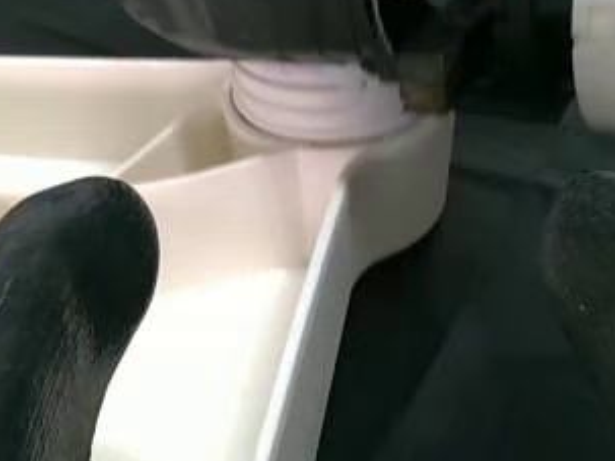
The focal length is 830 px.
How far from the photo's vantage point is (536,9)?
0.125m

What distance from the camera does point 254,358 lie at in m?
0.182

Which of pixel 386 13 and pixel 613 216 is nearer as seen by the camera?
pixel 613 216

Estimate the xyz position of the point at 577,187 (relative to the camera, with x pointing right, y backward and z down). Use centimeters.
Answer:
(3.1, -9.7, -0.5)

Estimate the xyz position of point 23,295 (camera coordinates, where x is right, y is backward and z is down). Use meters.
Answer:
(-0.024, -0.071, 0.006)

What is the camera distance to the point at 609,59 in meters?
0.119

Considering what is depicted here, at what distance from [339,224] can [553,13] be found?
7.1 cm

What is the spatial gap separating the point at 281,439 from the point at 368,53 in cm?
6.7

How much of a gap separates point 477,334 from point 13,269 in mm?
150

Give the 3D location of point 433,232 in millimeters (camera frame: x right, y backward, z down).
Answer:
(35, -232, 0)

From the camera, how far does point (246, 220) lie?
19.3 cm

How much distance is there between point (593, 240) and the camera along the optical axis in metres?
0.089

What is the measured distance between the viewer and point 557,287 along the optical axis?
10.2cm

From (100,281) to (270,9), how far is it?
0.078m

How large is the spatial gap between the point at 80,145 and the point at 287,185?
0.223 feet

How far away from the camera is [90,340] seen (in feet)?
0.253

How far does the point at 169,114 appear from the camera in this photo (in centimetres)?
21.4

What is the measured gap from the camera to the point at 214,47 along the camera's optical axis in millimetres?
160

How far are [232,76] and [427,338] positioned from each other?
80mm
